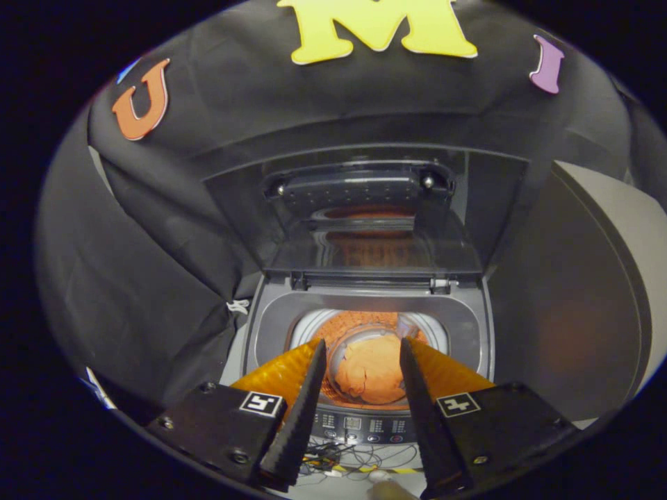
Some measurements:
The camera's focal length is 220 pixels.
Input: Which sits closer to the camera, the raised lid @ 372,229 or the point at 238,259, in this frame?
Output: The raised lid @ 372,229 is the nearer one.
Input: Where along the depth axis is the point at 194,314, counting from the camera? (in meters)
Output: It's 0.902 meters away.
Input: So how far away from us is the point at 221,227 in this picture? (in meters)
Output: About 0.737 meters.
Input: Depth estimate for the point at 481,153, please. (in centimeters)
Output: Depth: 14.9 centimeters.
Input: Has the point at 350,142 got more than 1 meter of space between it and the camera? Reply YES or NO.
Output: NO
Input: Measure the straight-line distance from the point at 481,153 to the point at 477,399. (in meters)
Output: Around 0.209 meters.
